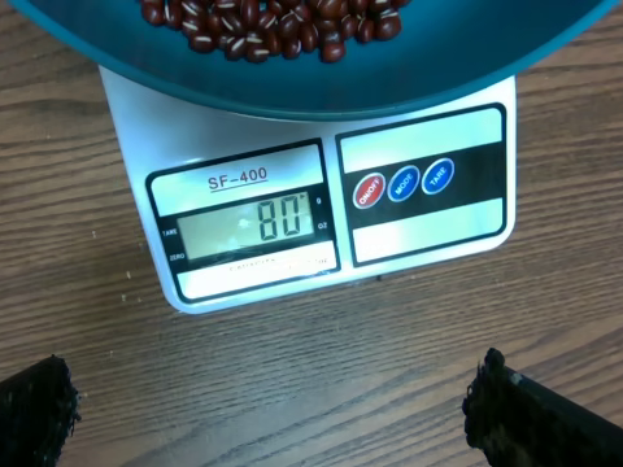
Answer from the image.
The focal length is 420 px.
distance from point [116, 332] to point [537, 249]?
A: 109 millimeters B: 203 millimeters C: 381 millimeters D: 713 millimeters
B
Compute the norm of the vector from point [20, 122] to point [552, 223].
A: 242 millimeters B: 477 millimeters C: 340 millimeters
A
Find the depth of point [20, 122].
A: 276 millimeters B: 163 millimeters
B
